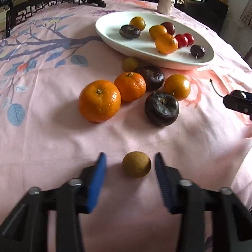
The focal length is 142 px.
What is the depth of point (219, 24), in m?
1.091
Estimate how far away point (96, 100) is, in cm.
12.9
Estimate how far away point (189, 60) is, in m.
0.239
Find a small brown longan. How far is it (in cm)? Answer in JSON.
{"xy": [136, 164], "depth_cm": 11.1}
